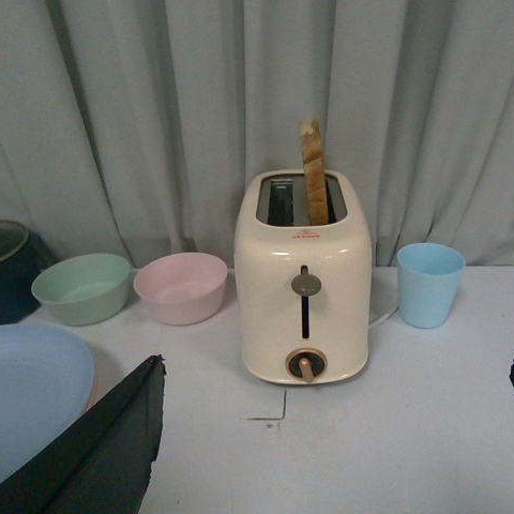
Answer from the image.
Does the light blue cup located at [418, 307] surpass 10 centimetres in width? Answer yes or no. no
What is the real-world size of the light blue cup located at [418, 307] at its longest? I need it in centimeters. No need to be exact. Spell it out. ten centimetres
i need the depth for the blue plate located at [18, 380]
I need it in centimeters. No need to be exact. Spell it out. forty-four centimetres
